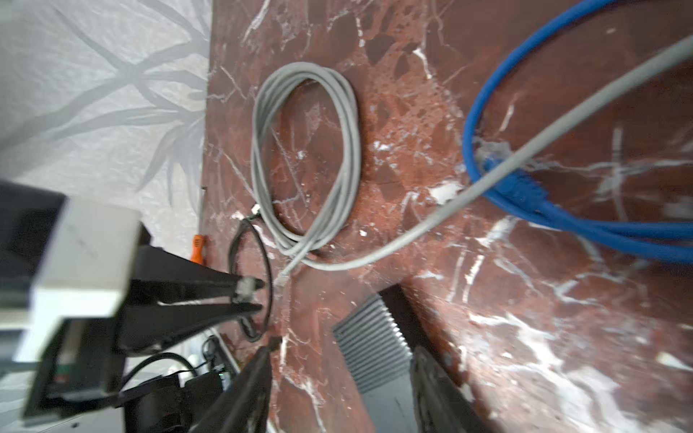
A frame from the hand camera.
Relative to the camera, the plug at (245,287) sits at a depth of 17.3 centimetres.
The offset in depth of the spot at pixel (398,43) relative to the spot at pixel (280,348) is -12.8 centimetres.
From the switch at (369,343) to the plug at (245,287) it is 9.8 centimetres.
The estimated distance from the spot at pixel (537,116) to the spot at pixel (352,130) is 12.4 centimetres.
